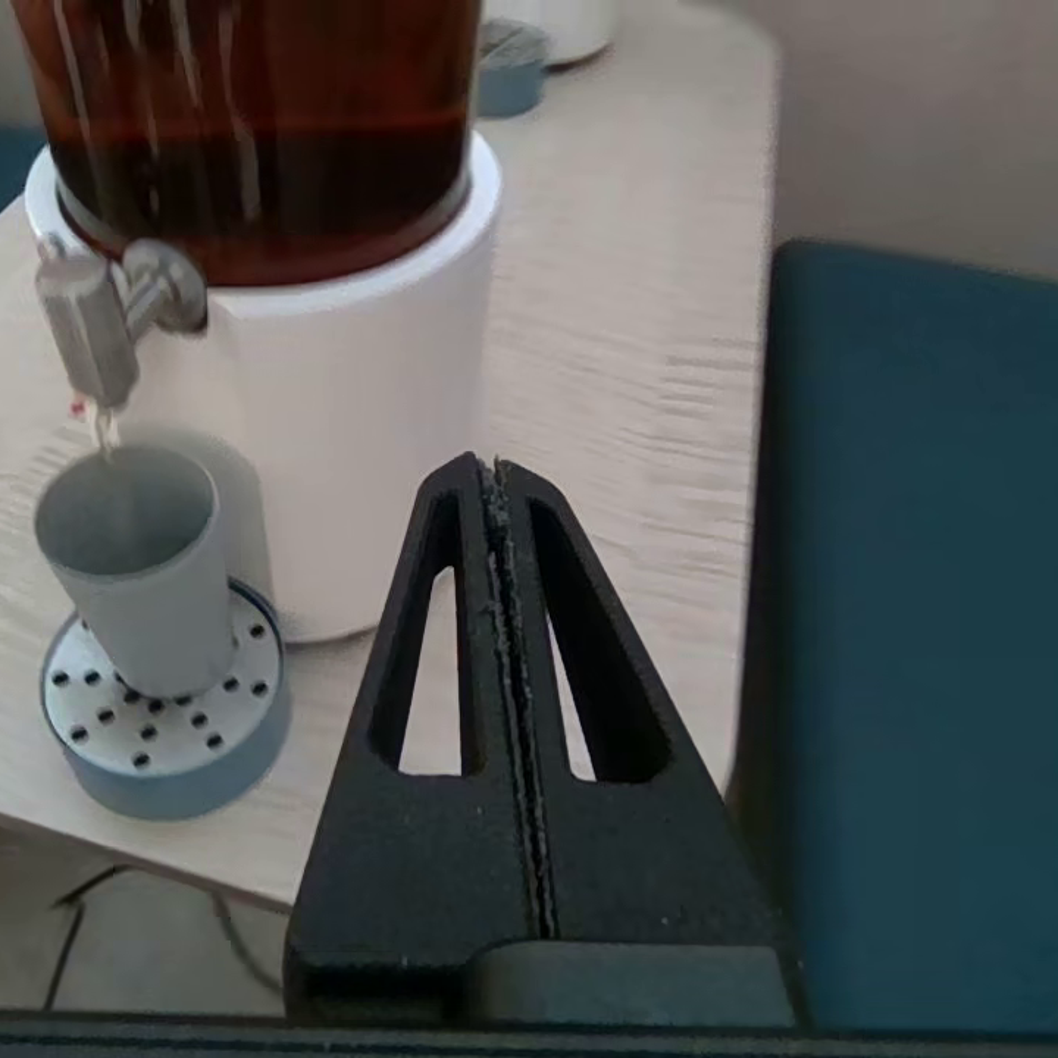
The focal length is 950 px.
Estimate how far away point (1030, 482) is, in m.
1.04
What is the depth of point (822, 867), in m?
0.78
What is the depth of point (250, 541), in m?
0.47
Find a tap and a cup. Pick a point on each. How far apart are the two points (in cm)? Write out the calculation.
Tap: at (105, 318), depth ≈ 32.5 cm
Cup: at (131, 541), depth ≈ 42.9 cm
Difference across the image ≈ 8.0 cm
Depth difference = 42.9 - 32.5 = 10.4 cm
Distance = √(difference across the image² + depth difference²) = √(8.0² + 10.4²) = 13.1 cm
